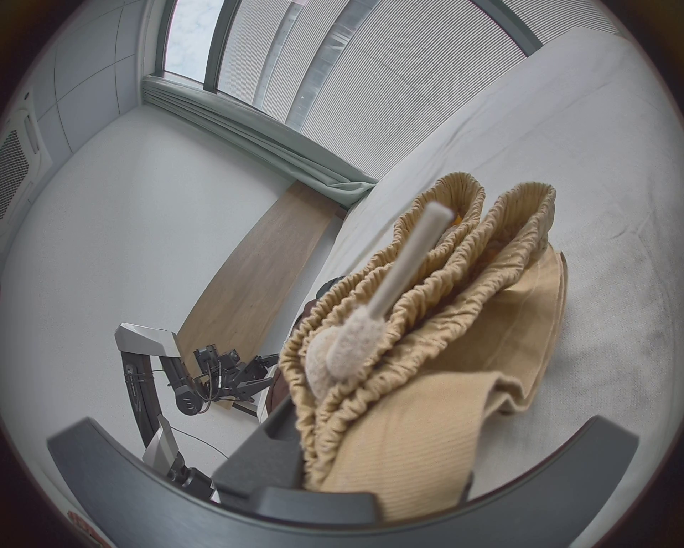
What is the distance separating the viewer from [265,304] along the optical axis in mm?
921

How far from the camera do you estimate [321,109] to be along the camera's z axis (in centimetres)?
90.5

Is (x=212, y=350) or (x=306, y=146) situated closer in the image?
(x=212, y=350)

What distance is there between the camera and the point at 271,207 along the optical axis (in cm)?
113.0

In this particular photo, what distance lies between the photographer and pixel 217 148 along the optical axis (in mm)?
1101

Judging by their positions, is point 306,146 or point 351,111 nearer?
point 351,111

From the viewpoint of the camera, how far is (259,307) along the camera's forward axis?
902 millimetres

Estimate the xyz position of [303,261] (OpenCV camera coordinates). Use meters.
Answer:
(-0.231, -0.079, 1.110)

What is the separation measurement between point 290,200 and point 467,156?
1.10 meters

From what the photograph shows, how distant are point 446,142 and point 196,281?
1.29m

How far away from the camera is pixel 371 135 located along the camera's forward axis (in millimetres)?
959

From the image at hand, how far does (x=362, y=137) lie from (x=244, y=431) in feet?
5.87

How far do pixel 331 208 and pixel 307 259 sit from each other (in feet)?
1.57

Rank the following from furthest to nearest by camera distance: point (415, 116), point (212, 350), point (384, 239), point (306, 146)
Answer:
point (306, 146) > point (415, 116) > point (384, 239) > point (212, 350)

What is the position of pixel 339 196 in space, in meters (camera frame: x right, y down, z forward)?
(-0.014, -0.546, 1.239)

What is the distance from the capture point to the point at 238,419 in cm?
71.1

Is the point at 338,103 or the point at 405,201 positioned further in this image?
the point at 338,103

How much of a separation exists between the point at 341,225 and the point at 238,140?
40.00 inches

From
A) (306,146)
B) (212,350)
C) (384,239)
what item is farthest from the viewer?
(306,146)

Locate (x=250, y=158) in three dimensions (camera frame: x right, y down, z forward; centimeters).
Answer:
(-71.0, -90.3, 120.6)

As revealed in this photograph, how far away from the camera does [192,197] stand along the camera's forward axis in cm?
93.3

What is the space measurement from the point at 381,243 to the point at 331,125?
0.97 metres

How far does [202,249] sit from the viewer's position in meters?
0.88
